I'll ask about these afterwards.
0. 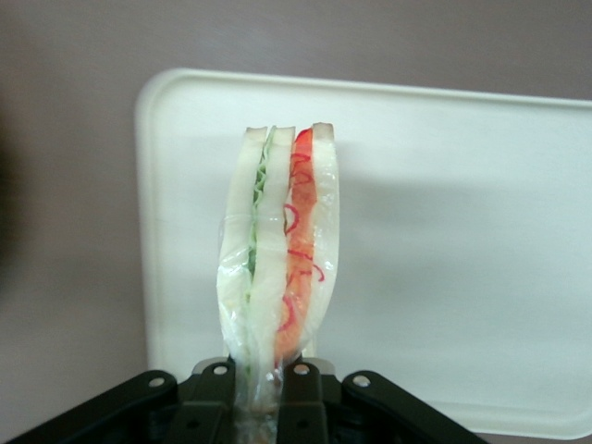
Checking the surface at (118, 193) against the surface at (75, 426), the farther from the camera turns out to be the surface at (118, 193).
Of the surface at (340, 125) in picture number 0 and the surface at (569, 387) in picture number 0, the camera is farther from the surface at (569, 387) in picture number 0.
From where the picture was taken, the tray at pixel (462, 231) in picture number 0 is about 264 millimetres away.
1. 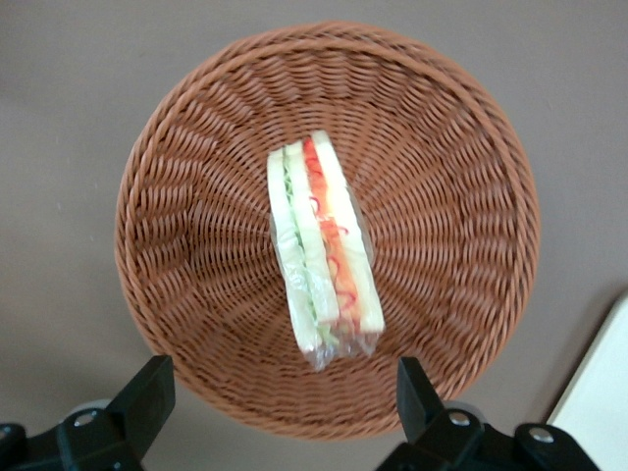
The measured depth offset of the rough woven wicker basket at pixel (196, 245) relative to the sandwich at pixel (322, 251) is 100 millimetres.
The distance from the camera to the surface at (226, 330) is 319 millimetres.
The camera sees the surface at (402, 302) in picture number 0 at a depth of 282 millimetres.
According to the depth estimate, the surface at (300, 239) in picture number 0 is 133 millimetres from the camera.
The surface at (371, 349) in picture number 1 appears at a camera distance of 203 millimetres.
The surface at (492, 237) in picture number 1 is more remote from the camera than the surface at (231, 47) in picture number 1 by 40 millimetres.
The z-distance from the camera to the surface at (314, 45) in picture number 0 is 233 millimetres.
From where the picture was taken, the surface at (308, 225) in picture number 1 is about 214 millimetres away.
